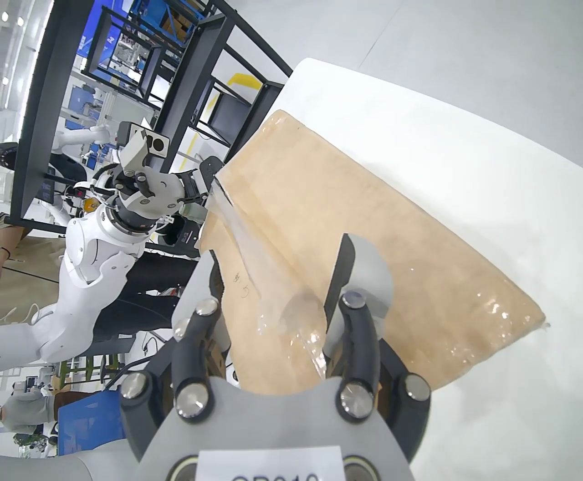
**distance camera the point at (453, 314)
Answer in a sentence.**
The point at (453, 314) appears at a camera distance of 4.7 in.

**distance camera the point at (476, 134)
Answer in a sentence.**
The point at (476, 134) appears at a camera distance of 10.0 in.

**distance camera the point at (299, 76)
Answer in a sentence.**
The point at (299, 76) appears at a camera distance of 20.9 in.

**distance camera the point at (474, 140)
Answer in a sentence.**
The point at (474, 140) appears at a camera distance of 10.0 in.

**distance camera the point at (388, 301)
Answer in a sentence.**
The point at (388, 301) appears at a camera distance of 3.3 in.

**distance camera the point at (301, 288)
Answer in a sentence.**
The point at (301, 288) appears at a camera distance of 7.3 in.

